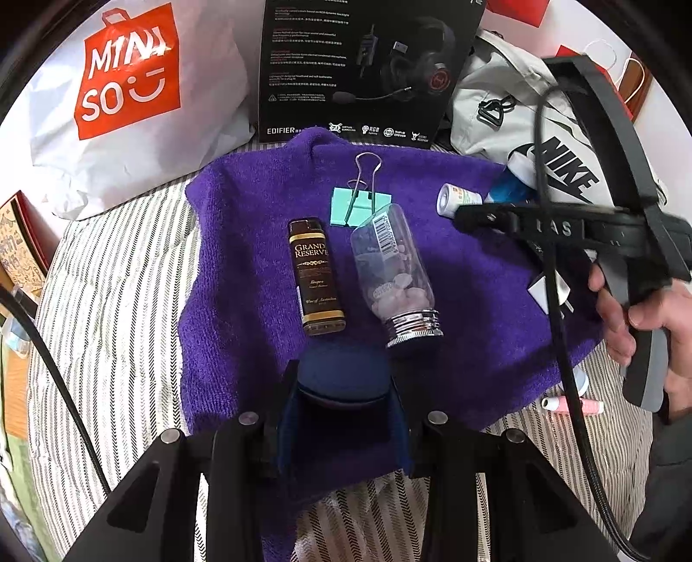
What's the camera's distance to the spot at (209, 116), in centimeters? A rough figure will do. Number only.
16
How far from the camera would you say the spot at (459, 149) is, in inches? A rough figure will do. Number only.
11
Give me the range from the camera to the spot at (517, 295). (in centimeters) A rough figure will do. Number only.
18
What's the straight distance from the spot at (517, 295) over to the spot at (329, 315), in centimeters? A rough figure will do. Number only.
15
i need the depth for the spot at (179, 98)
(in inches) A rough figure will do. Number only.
4
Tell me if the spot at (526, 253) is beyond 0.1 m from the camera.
Yes
